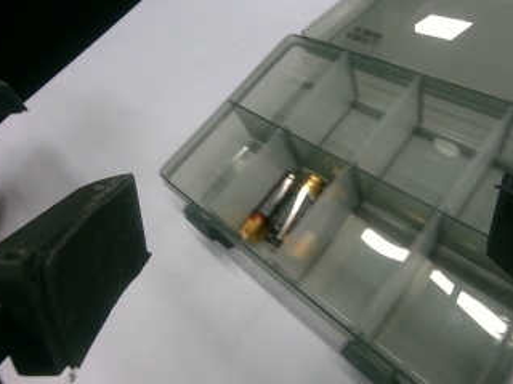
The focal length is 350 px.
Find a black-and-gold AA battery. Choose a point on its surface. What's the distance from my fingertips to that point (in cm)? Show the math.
Where the fingertips would meet: at (316, 218), depth ~ 11.2 cm
Black-and-gold AA battery: at (300, 200), depth ~ 20.9 cm
Ahead = object depth - fingertip depth = 20.9 - 11.2 = 9.7 cm
Right of the fingertips ~ -0.2 cm
Down from the fingertips ~ -0.4 cm
Total distance = sqrt(ahead**2 + right**2 + down**2) = sqrt(9.7**2 + (-0.2)**2 + (-0.4)**2) = 9.7 cm
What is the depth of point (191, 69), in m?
0.32
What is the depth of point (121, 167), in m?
0.28
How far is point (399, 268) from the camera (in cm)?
14.2
